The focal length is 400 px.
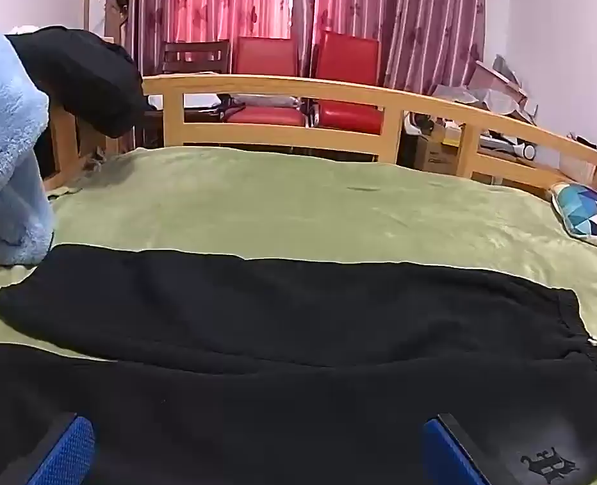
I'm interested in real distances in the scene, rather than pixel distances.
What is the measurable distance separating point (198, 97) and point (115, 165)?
1.00 meters

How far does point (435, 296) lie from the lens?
57.5cm

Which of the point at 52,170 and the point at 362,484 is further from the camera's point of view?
the point at 52,170

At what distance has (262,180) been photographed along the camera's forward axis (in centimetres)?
97.1

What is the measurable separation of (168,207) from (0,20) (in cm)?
127.3

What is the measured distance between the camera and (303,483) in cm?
29.0

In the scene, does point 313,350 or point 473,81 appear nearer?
point 313,350

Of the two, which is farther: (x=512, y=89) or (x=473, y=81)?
(x=473, y=81)

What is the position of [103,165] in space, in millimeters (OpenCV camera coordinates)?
(-541, -235, 1004)

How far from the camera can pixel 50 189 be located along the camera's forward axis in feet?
2.67

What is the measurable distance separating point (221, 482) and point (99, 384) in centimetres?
16.2

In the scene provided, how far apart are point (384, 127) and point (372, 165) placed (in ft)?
0.42

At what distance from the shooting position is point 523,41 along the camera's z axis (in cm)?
204.3

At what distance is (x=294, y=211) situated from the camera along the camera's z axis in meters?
0.83

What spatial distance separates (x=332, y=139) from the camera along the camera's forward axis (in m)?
1.16

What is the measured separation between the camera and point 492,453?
0.33 metres

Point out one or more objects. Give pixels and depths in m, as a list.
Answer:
- green bed (328, 193): 0.941 m

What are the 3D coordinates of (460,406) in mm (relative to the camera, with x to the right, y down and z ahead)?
(178, 167, 368)
